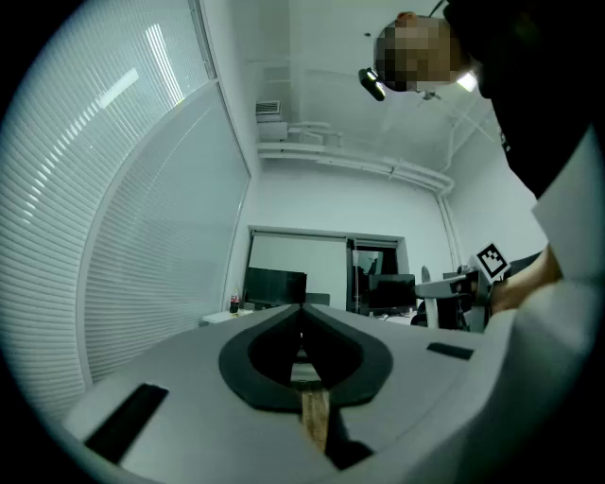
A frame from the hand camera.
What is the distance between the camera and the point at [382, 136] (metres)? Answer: about 1.77m
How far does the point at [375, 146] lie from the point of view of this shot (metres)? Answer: about 1.90m
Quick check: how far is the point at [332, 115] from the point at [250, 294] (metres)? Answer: about 2.58m
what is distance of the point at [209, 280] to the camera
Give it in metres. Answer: about 1.01m
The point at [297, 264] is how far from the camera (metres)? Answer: about 1.72m
